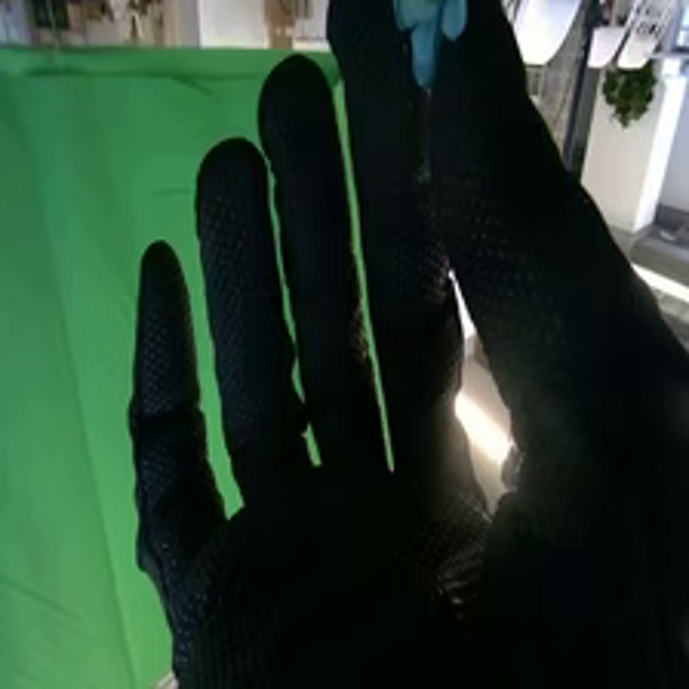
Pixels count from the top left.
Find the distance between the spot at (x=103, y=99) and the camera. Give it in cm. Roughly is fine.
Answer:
69 cm
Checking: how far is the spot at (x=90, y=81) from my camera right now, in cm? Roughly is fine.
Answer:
67 cm
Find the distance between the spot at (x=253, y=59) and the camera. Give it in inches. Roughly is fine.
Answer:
33 in
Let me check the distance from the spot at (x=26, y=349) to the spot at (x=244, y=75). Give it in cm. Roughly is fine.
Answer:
56 cm
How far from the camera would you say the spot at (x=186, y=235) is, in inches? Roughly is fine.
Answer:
32 in
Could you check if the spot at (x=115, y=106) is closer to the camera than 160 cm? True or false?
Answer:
true
